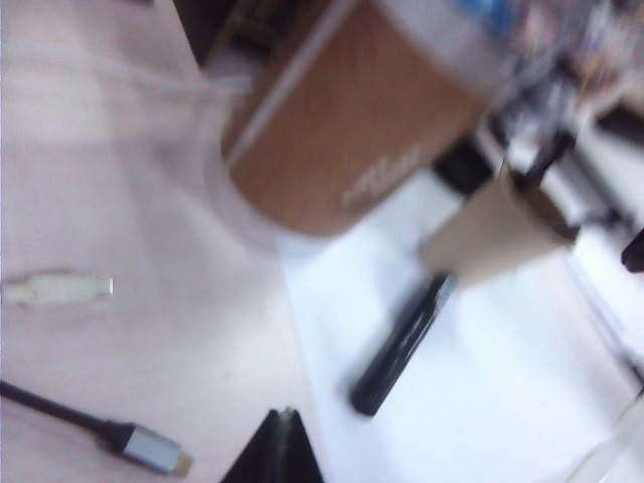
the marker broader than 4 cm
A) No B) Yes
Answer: A)
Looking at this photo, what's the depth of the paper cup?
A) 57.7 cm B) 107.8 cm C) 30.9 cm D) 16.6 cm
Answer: C)
